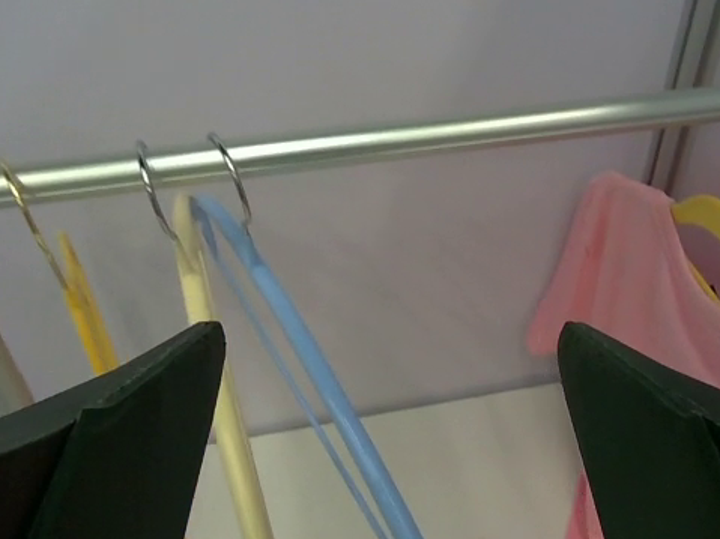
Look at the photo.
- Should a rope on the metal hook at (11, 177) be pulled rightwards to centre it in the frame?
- Yes.
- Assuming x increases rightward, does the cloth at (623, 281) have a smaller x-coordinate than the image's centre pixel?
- No.
